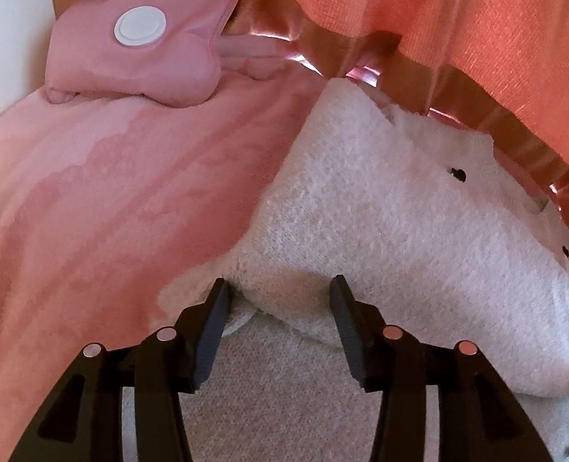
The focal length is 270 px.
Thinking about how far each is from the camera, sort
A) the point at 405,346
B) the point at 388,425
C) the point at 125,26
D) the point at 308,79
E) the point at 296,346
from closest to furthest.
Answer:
the point at 388,425
the point at 405,346
the point at 296,346
the point at 125,26
the point at 308,79

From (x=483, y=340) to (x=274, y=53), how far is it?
12.60 inches

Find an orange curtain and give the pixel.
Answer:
(451, 0)

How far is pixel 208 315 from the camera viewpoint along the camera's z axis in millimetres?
86

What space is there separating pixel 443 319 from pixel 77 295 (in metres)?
0.202

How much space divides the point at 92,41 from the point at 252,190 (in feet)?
0.785

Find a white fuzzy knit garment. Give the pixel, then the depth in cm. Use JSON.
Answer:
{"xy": [387, 219], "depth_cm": 13.6}

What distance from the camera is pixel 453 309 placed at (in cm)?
12.4

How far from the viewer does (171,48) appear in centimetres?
18.2

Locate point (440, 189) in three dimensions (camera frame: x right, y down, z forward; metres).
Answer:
(0.109, -0.027, 0.159)

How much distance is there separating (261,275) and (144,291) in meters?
0.064

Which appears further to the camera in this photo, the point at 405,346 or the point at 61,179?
the point at 61,179

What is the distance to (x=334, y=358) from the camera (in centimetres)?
10.9

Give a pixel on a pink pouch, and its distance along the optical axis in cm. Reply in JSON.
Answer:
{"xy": [142, 51], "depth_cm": 17.4}

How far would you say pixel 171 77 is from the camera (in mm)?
189

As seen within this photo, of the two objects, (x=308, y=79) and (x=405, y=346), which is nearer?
(x=405, y=346)

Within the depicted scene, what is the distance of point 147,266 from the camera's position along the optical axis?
0.421ft

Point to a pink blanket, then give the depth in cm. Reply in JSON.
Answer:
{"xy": [77, 228], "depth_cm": 12.7}

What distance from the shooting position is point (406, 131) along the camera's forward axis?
21.0 centimetres

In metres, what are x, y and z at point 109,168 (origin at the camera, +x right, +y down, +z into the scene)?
(-0.123, -0.043, 0.153)

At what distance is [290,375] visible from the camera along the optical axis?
0.334 feet
